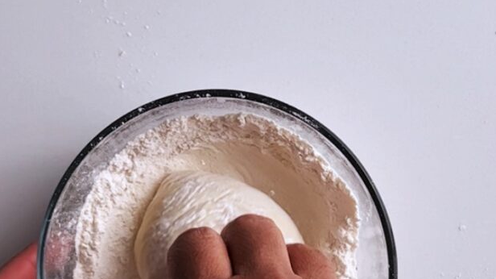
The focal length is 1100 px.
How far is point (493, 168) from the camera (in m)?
0.60
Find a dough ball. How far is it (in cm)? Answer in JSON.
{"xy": [195, 212], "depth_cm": 50.8}
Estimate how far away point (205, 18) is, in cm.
60.2
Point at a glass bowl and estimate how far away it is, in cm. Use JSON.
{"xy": [111, 144], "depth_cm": 53.7}
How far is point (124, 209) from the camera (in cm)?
54.4
